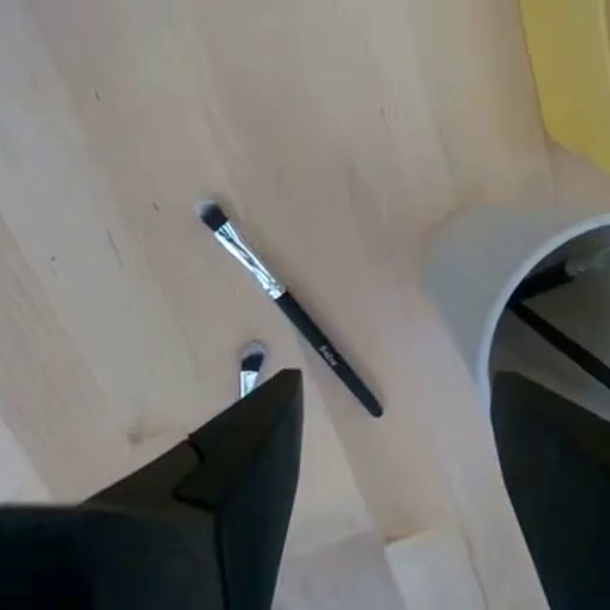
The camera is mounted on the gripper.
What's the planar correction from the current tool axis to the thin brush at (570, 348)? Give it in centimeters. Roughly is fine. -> right: 7, down: 3
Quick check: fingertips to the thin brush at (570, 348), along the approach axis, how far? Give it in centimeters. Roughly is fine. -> 8
